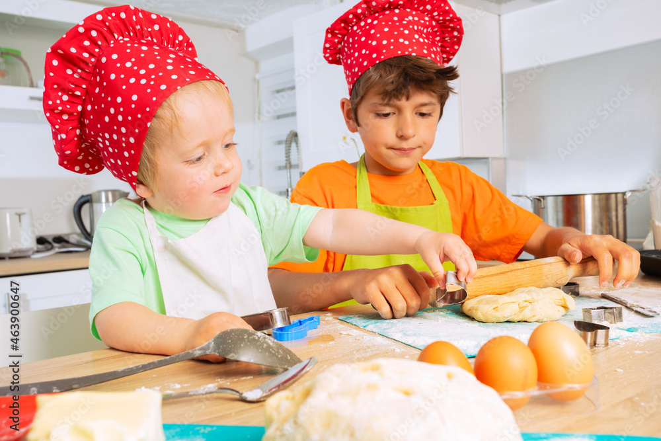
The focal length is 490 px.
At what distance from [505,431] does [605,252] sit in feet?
2.54

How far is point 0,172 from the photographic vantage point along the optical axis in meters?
2.49

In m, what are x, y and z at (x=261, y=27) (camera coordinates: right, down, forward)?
(-0.46, -1.28, 3.22)

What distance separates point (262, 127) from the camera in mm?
3557

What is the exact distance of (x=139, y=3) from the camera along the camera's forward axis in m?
2.77

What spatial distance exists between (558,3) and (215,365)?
7.67ft

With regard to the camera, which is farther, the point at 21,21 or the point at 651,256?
the point at 21,21

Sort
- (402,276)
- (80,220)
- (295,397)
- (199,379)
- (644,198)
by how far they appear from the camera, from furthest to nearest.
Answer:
(80,220) > (644,198) > (402,276) > (199,379) > (295,397)

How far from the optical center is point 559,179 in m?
2.27

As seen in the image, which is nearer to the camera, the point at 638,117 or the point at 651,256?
the point at 651,256

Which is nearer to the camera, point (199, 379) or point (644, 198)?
point (199, 379)

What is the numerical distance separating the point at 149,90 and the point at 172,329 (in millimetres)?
365

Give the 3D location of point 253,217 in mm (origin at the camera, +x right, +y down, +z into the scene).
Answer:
(-158, -5, 997)

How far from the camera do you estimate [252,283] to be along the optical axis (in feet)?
3.20

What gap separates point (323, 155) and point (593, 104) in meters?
1.35

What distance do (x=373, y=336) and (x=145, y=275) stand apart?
43 cm

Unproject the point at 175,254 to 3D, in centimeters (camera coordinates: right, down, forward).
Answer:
(-28, 6, 88)

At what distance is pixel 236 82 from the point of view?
3438 mm

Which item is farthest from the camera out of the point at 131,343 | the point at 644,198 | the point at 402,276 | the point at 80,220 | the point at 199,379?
the point at 80,220

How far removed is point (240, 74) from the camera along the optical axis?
11.3 ft

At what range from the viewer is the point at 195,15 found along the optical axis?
10.0 ft

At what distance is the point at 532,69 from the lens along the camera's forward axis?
236 centimetres

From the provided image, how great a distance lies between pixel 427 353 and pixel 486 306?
36cm
